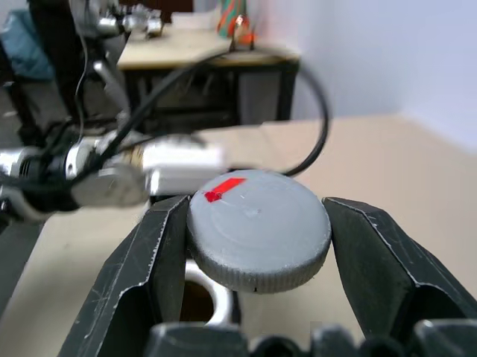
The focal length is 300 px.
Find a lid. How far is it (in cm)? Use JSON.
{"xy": [257, 230], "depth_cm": 9.2}
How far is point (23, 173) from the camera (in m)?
0.25
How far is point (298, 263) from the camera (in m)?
0.08
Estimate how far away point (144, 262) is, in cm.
6.3
